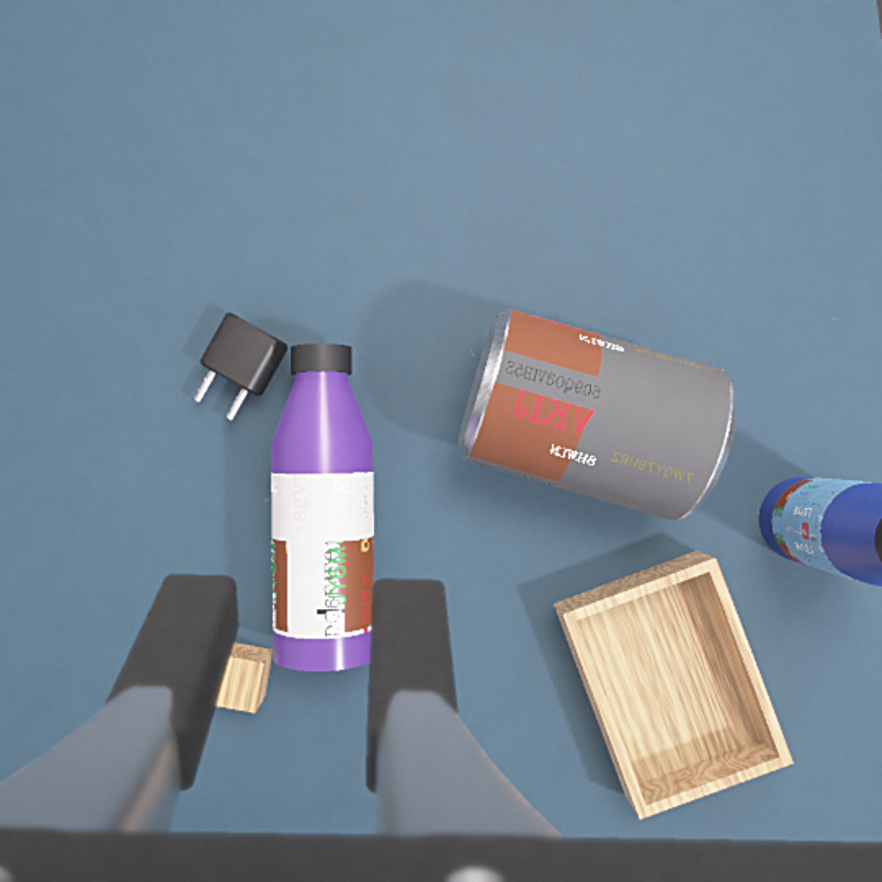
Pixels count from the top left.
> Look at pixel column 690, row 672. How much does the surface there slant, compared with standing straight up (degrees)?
90°
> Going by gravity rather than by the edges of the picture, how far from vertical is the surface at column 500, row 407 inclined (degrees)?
73°
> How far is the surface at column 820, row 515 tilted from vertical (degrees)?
0°
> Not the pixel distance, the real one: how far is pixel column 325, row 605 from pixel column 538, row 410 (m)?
0.130 m
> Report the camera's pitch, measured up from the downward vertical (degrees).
2°
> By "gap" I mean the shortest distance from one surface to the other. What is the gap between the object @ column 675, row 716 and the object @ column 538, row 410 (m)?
0.028 m
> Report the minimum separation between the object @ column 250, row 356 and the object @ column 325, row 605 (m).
0.007 m
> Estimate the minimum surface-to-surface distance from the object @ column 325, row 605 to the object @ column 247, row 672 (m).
0.006 m
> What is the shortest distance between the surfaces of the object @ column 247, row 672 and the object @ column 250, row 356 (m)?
0.115 m
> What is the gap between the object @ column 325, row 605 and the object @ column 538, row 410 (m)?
0.041 m
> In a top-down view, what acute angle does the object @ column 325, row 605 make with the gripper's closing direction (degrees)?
88°
